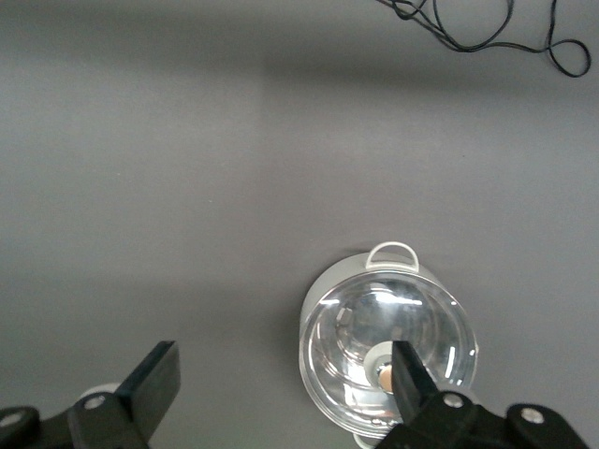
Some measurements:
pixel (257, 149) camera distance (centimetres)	60
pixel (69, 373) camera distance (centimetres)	65
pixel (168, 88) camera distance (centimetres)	59
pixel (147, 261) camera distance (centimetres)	63
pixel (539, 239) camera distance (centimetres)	60
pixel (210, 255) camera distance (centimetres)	62
